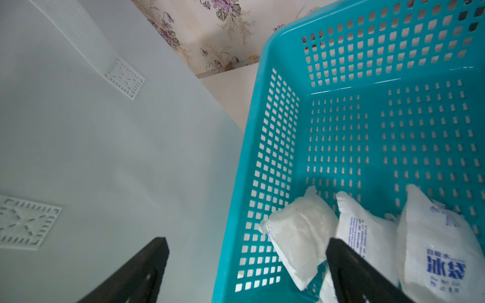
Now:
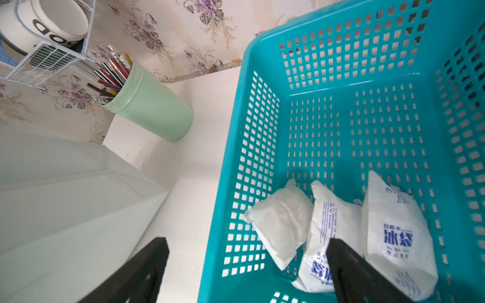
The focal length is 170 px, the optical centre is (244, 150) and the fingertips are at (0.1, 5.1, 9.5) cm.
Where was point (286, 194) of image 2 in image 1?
[306, 205]
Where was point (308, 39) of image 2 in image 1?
[335, 31]
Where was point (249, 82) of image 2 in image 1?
[267, 81]
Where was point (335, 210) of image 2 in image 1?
[364, 228]
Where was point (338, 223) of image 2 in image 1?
[369, 242]
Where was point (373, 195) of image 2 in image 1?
[413, 213]
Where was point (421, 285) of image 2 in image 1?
out of view
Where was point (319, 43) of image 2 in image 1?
[347, 35]
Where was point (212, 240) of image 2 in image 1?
[225, 251]
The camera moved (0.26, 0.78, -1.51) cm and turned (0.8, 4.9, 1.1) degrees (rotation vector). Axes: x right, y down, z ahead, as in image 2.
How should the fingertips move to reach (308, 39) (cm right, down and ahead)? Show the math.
Match in image 1: (335, 31)
Lens distortion: small
With the camera's turn undone = (335, 31) rotated by (-0.8, -4.9, -1.1) degrees = (314, 38)
Shift in x = 314 - 308 = 6 px, too small to triangulate
Depth by eye ≈ 24.0 cm
Right of the camera ≈ 9.1 cm
Down from the camera ≈ -14.6 cm
Offset = (right, down, depth) - fingertips = (9.1, -14.6, 24.0) - (0.1, 5.1, 9.5) = (9.0, -19.7, 14.5) cm
Would the fingertips close on that exact spot? no
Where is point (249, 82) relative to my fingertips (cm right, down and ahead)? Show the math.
Match in image 1: (267, 81)
Lens distortion: small
With the camera's turn undone = (267, 81) rotated by (-0.8, -4.9, -1.1) degrees = (251, 84)
Shift in x = 251 - 249 = 2 px, too small to triangulate
Depth by eye ≈ 24.8 cm
Right of the camera ≈ 0.8 cm
Down from the camera ≈ -9.2 cm
Offset = (right, down, depth) - fingertips = (0.8, -9.2, 24.8) - (0.1, 5.1, 9.5) = (0.7, -14.3, 15.3) cm
Would the fingertips close on that exact spot? no
